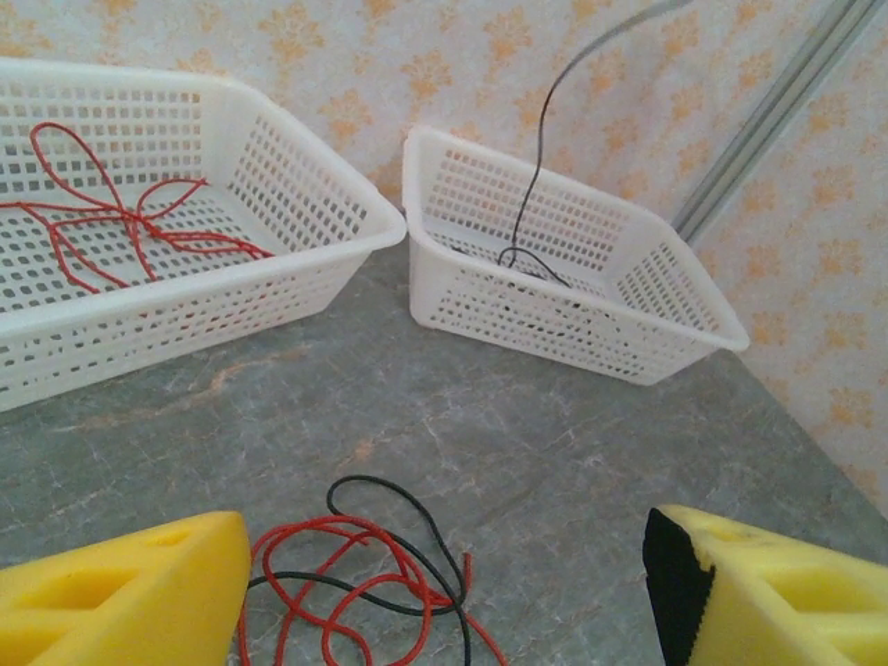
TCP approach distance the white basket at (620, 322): 36.9 cm
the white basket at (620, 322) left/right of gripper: Right
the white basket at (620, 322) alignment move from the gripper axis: Right: 15.4 cm, then down: 12.7 cm
